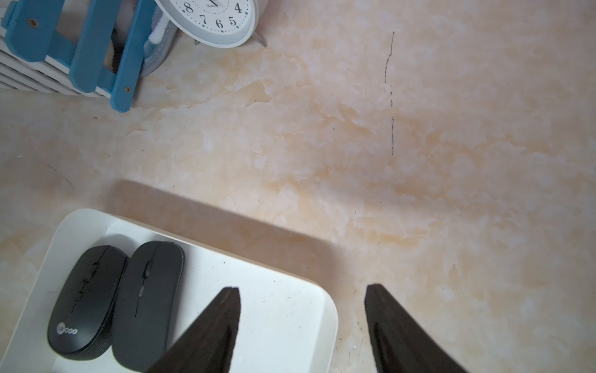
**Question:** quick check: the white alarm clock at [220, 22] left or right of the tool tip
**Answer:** left

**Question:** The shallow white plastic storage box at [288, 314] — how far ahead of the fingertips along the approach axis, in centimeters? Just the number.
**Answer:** 7.2

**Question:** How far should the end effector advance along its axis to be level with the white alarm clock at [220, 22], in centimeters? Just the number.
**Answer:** 21.8

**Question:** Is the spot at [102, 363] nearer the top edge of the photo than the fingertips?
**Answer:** no

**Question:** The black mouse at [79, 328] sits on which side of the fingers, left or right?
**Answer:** left

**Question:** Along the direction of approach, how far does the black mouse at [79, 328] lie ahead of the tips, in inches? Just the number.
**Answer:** 2.0

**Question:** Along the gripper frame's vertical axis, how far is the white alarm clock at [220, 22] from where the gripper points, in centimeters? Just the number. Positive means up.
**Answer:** 13.4

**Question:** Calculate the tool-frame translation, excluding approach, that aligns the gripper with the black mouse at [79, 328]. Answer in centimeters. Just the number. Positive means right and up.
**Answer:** -20.1, -10.7

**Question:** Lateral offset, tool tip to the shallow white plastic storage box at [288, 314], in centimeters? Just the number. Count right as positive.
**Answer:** -1.2

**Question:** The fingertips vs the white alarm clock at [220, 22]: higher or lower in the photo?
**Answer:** lower

